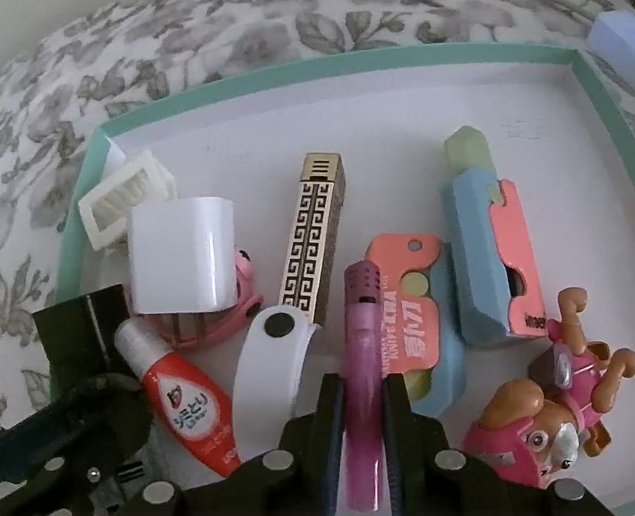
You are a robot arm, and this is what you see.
Give me the range from the camera to the white curved clip near x=271, y=369. In millimeters, please. No need to be exact.
112

Is pixel x=150, y=78 out past 190 millimetres from the camera?
Yes

Where along the depth axis is pixel x=140, y=290, counting from the camera, in millimeters? No need to be exact.
140

The coral card near x=406, y=306 is how far from the camera, in millimeters? No need to be exact.
137

Can you tell how far the pink tube near x=363, y=381 is from the camera, in millimeters? No need to be exact.
118

Okay, how far behind pixel x=225, y=349 does pixel x=126, y=126 sit, in millimeters? No need to be exact.
46

Depth estimate for pixel x=238, y=173, please. In millimeters, please. No need to be exact.
203

what is distance of pixel x=169, y=268 to the camera
In millimeters, please. No need to be exact.
138

